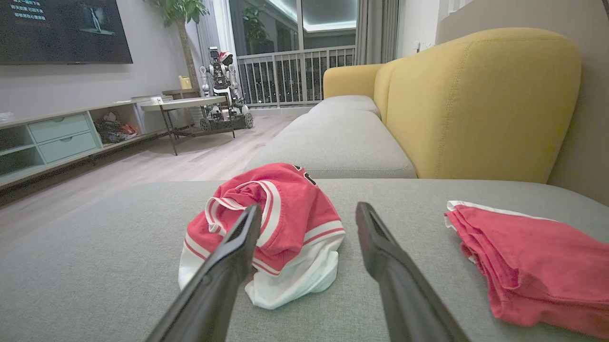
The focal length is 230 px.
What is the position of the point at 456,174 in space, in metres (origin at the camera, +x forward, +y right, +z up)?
(0.629, 0.409, 0.044)

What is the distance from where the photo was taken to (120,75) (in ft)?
8.283

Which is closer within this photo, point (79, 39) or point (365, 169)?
point (365, 169)

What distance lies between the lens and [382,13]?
10.429 feet

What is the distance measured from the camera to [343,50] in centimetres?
365.9

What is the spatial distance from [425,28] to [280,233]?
7.717ft

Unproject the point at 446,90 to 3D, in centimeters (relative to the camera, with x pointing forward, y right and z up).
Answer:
(57.6, 35.2, 24.8)

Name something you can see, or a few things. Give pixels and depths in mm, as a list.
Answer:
- garment (271, 228): 238 mm

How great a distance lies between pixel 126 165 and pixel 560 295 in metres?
2.664

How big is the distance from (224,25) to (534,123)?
175.83 inches

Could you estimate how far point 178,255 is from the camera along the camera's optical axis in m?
0.323

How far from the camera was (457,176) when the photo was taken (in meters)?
0.631

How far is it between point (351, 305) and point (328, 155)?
22.60 inches

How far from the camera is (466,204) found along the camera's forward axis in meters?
0.315

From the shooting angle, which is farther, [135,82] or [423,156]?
[135,82]

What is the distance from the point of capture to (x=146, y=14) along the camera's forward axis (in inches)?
110.09

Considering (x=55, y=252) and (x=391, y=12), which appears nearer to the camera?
(x=55, y=252)

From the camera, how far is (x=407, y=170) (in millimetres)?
703
